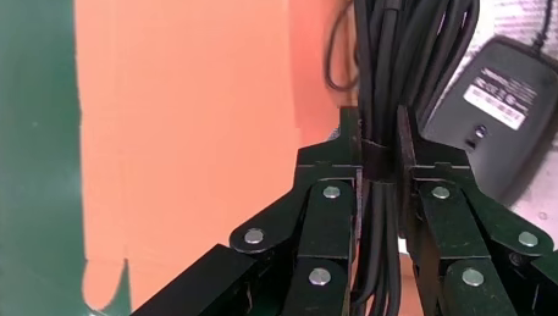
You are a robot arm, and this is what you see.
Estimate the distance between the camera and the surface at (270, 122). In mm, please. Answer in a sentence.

The distance from the camera to the surface at (270, 122) comes out to 338 millimetres.

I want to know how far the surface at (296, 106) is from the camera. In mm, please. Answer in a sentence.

The surface at (296, 106) is at a depth of 322 millimetres.

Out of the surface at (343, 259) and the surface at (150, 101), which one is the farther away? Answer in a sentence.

Between the surface at (343, 259) and the surface at (150, 101), the more distant from the lens is the surface at (150, 101).

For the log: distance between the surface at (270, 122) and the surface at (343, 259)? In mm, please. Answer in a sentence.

distance from the surface at (270, 122) to the surface at (343, 259) is roughly 243 millimetres

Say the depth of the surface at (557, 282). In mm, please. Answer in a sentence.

The distance between the lens and the surface at (557, 282) is 91 millimetres.

